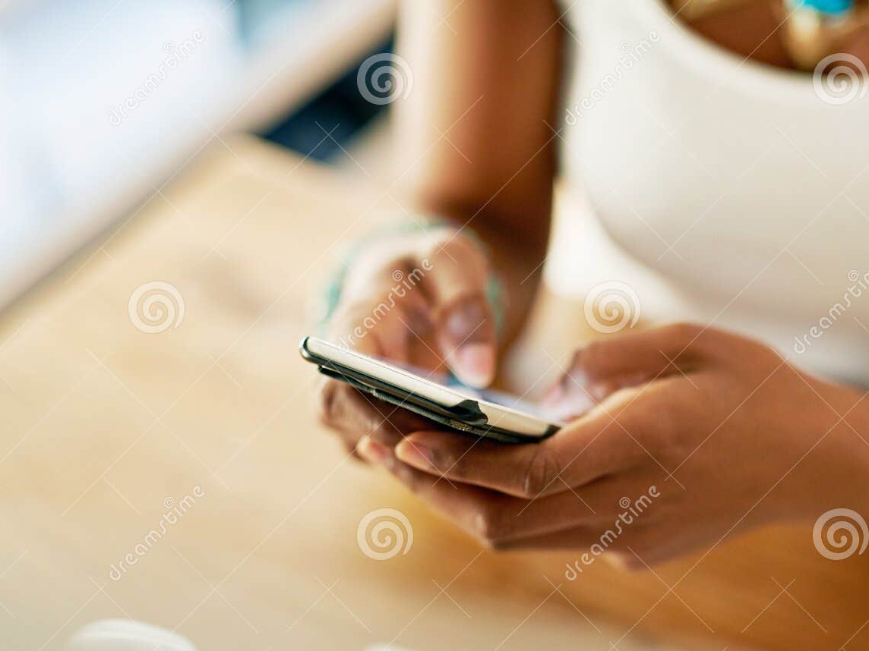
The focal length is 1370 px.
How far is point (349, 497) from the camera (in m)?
0.698
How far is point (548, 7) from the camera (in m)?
0.774
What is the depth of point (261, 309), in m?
0.775
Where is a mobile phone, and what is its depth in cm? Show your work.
Position in the image: (432, 394)
Opposite edges: (301, 351), (551, 433)
Size in pixels = sqrt((551 - 301)^2 + (433 - 351)^2) = 263 px
True size ≈ 11.0 cm
Depth = focal length * true size / size in pixels = 1370 * 11.0 / 263 = 57.3 cm
